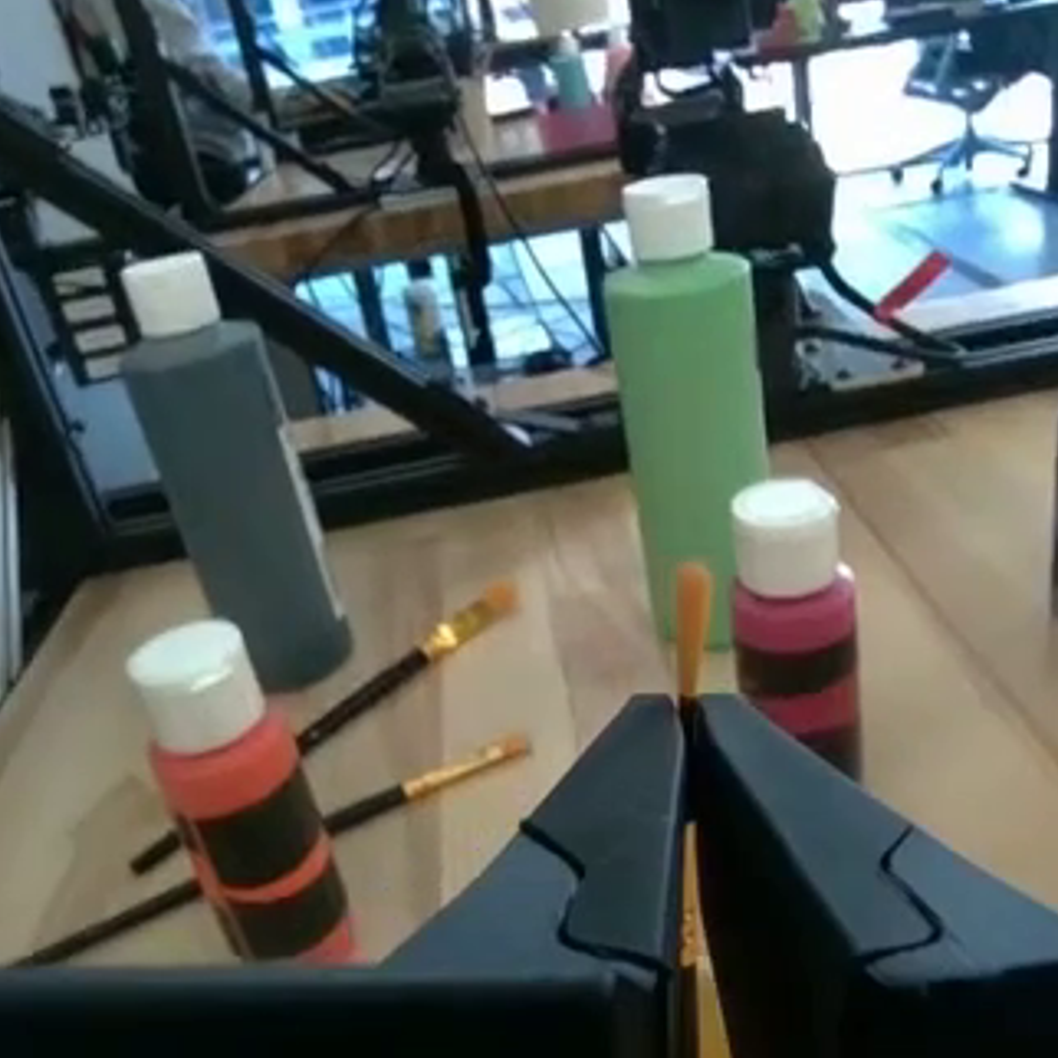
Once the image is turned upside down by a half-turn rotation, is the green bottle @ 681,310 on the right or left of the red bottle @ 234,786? left
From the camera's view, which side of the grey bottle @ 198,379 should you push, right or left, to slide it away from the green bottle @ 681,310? right
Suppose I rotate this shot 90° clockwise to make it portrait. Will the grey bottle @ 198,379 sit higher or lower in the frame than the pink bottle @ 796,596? higher
